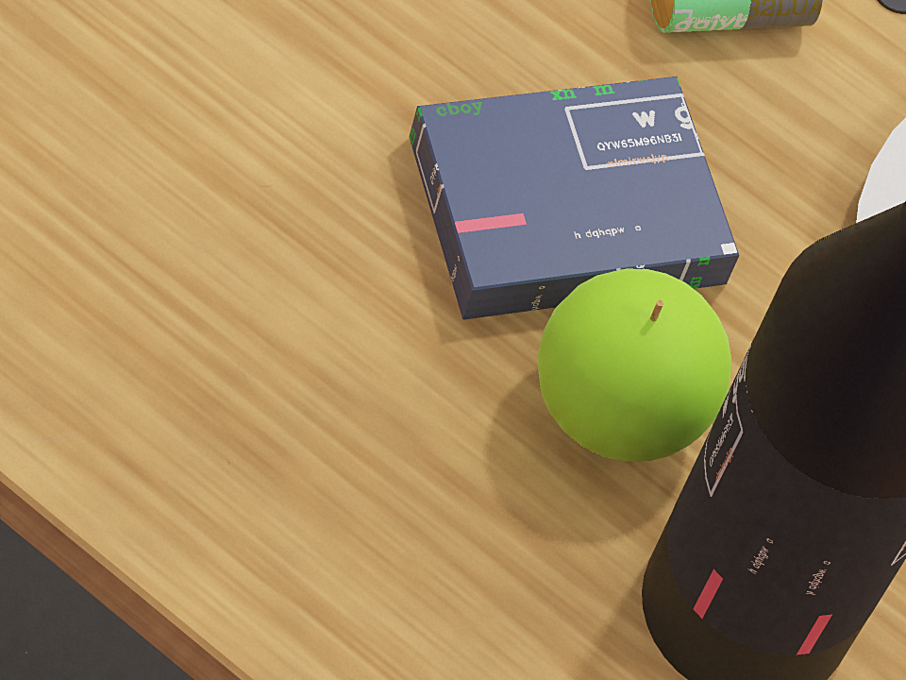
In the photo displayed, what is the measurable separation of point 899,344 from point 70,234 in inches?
13.96

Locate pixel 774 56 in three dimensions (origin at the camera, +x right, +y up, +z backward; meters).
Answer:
(0.127, 0.112, -1.221)

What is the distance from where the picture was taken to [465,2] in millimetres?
1210

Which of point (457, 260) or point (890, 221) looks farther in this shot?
point (457, 260)

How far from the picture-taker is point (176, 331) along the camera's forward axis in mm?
1110

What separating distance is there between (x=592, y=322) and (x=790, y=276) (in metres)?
0.149

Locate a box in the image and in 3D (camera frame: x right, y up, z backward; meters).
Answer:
(569, 193), at (0.043, 0.054, -1.143)

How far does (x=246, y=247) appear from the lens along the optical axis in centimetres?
113.3

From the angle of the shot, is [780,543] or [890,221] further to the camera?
[780,543]

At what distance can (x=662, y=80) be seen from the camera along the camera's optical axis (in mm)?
1178

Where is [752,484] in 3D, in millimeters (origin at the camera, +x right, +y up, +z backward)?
(94, -45, -968)

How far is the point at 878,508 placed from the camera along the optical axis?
0.950 meters

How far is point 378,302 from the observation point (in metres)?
1.130

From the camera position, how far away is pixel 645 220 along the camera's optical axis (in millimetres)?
1142

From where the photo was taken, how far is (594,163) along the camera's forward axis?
115.2 cm

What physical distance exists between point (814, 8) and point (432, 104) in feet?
0.537

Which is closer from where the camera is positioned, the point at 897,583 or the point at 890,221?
the point at 890,221

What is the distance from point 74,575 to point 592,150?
0.251 m
